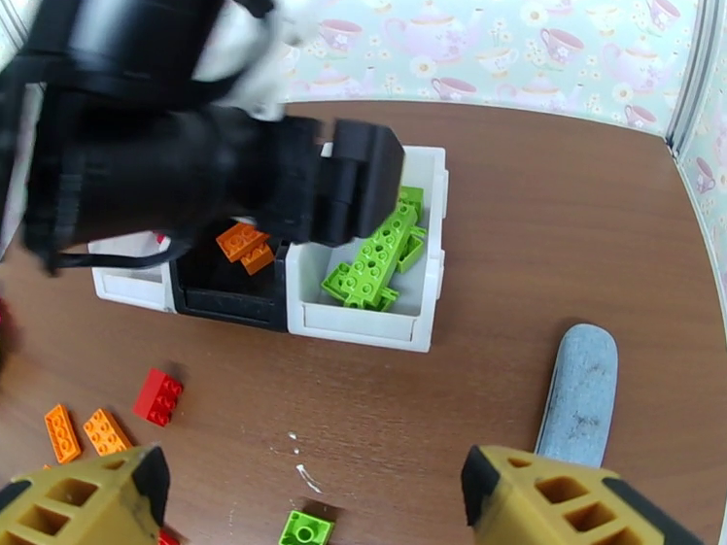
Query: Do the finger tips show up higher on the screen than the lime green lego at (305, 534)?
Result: Yes.
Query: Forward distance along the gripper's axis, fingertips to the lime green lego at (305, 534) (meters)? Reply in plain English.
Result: Looking down the gripper's axis, the fingertips are behind the lime green lego at (305, 534) by 0.083 meters.
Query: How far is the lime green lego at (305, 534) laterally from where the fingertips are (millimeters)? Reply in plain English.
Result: The side-to-side move that centers the gripper on the lime green lego at (305, 534) is 17 millimeters left.
